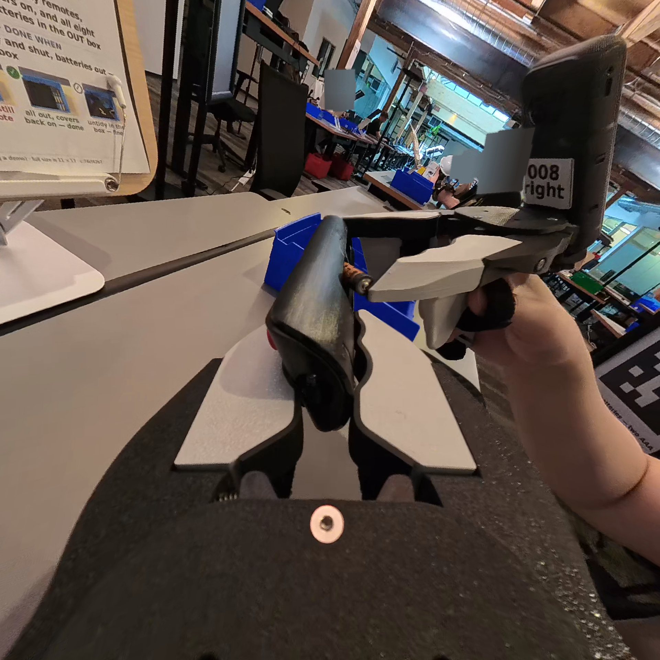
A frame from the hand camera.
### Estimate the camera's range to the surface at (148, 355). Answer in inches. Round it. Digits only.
12

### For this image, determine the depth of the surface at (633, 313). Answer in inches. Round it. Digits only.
146

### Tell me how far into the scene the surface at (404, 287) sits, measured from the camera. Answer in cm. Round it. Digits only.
13

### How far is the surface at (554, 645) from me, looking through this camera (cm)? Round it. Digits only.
4

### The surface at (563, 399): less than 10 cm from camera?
no

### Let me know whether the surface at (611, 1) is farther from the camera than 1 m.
yes

